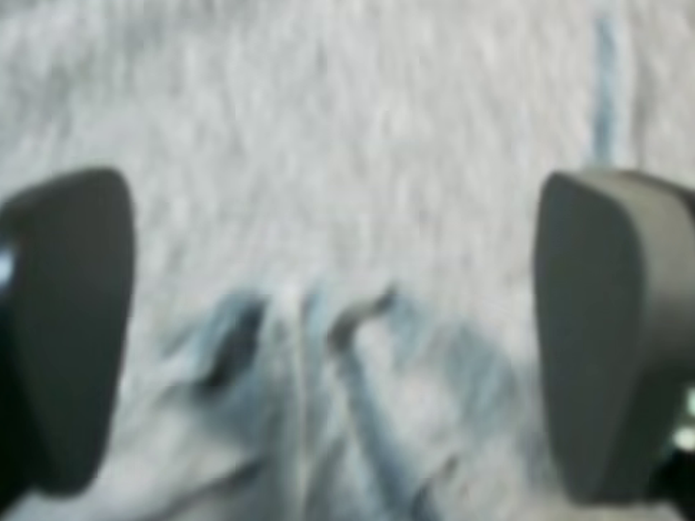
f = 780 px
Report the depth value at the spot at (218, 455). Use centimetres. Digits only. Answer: 18.4
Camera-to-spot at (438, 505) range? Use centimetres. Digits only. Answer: 20.2
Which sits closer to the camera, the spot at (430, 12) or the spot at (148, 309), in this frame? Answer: spot at (148, 309)
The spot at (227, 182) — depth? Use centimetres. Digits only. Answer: 19.8
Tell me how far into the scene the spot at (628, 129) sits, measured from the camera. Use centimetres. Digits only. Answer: 24.6
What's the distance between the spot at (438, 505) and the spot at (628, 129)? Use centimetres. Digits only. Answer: 13.1
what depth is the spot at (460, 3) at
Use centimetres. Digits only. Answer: 23.2
